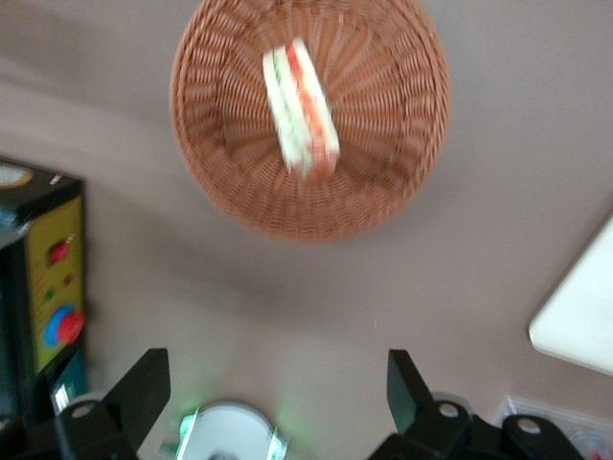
Operator: Let's figure out how wide the sandwich at (302, 109) is. Answer in m.
Robot: 0.051 m
Operator: camera to the sandwich at (302, 109) distance pls
Answer in m.
Robot: 0.346 m
Operator: From the camera, how far is the basket at (383, 183) in m?
Robot: 0.442 m
Operator: Length of the straight line joining the tray at (579, 321) and the sandwich at (302, 109) in m?
Robot: 0.494 m
